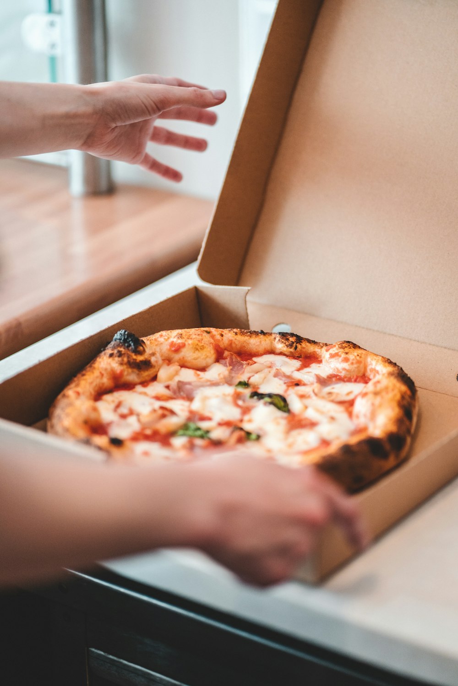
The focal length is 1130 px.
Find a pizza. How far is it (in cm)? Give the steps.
Position in the image: (243, 402)
Edge pixels: (64, 391), (416, 413)
Apparent size = √((416 - 64)² + (413 - 391)²) = 353 px
True size ≈ 29.0 cm
Distance = focal length · true size / apparent size = 1130 · 29.0 / 353 = 92.8 cm
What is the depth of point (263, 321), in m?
1.125
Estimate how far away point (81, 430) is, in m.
0.879
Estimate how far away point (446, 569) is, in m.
0.788
